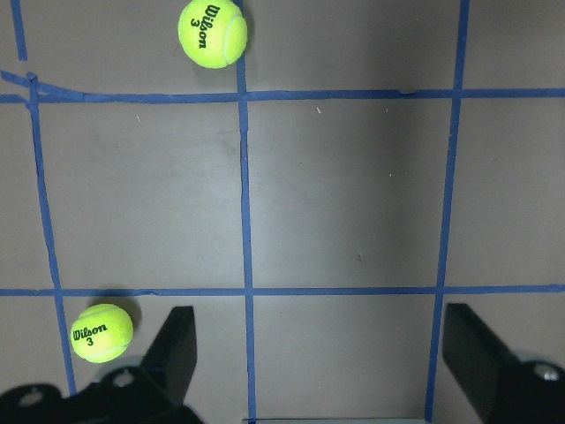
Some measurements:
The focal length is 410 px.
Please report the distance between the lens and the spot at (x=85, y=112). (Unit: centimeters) around 46.4 cm
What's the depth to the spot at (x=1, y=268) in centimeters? around 50.9 cm
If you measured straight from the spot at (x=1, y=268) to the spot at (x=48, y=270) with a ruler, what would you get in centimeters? around 5.8 cm
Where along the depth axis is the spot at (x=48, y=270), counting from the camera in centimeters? around 51.0 cm
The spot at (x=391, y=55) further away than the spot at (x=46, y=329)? no
